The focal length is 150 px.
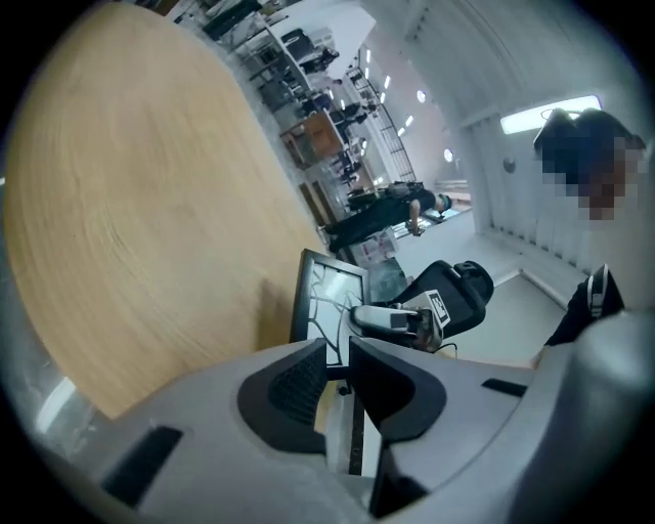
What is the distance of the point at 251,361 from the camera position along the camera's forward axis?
0.222 ft

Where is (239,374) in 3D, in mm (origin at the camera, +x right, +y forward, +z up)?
(-40, 56, -51)

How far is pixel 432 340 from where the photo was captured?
0.616 feet

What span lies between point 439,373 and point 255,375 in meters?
0.08

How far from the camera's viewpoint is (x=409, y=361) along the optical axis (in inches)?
2.39

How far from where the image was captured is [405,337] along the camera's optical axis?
0.18m

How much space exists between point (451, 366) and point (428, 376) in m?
0.01

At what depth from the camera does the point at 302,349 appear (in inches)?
3.49

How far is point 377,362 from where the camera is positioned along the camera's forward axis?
7.0cm

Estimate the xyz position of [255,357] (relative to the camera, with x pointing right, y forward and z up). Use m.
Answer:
(-0.040, 0.072, -0.052)

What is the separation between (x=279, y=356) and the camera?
0.251ft

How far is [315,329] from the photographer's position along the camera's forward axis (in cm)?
15.1

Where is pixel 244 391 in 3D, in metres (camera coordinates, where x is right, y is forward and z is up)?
(-0.032, 0.045, -0.050)

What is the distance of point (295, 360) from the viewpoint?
0.07 m
